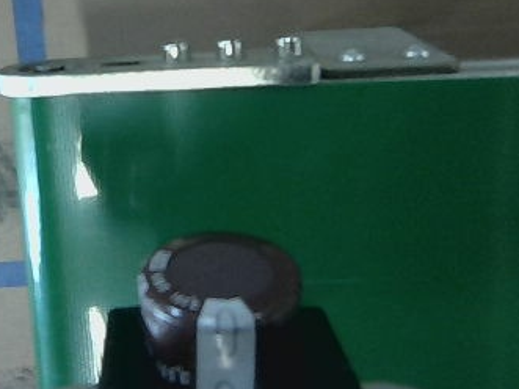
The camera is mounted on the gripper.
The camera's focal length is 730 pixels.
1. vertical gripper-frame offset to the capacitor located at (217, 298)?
up 0.8 inches
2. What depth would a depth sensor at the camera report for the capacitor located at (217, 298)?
5.5 inches
